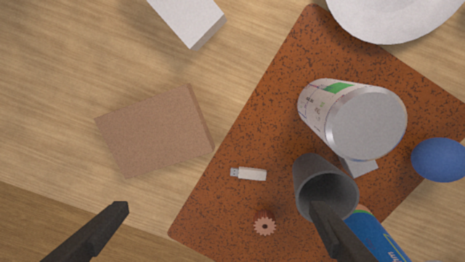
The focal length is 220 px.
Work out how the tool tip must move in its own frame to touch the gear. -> Go 5.0 centimeters right, 16.0 centimeters down and 19.9 centimeters forward.
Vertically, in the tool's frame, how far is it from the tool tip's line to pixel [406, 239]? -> Offset is 19.9 centimeters down.
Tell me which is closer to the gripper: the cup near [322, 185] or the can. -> It's the can.
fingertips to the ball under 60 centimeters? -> yes
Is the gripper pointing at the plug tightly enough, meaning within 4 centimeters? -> no
